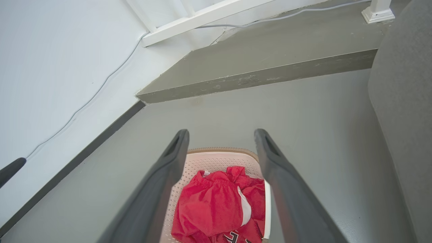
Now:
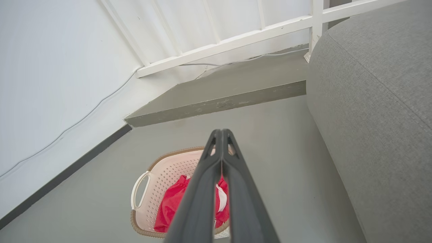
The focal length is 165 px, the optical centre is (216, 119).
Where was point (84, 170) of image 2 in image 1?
[103, 148]
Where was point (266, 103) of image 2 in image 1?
[303, 79]
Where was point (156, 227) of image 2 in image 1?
[173, 234]
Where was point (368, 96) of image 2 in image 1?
out of view
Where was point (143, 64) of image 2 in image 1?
[148, 30]
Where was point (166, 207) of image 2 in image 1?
[181, 214]
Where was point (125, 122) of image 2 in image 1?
[137, 98]
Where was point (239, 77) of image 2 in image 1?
[268, 43]
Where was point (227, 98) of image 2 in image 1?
[253, 73]
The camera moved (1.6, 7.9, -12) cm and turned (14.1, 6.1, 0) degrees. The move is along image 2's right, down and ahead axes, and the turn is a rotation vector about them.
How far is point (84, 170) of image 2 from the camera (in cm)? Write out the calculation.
Same point in image 1: (103, 148)
Lens distortion: too large to triangulate
Depth ≈ 82.9 cm
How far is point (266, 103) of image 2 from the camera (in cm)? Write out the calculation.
Same point in image 1: (303, 79)
Lens distortion: small
Without the rotation = (303, 79) rotated by (-14.1, -6.1, 0) degrees = (280, 121)
Parallax in y = 121 - 103 = 18 px
Pixels from centre = 121 - 119 = 2 px
Depth = (focal length · move down - pixels from centre · move ahead) / parallax = (165 · 7.9 - 2 · (-12)) / 18 = (1303.5 - (-24)) / 18 = 1327.5 / 18 = 73.8 cm
